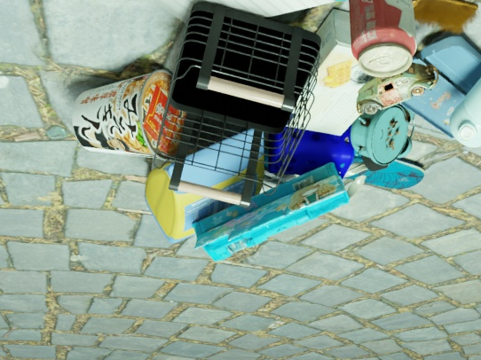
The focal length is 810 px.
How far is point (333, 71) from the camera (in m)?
1.060
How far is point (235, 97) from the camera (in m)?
0.937
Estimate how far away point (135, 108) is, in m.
1.058
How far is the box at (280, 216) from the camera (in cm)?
116.8
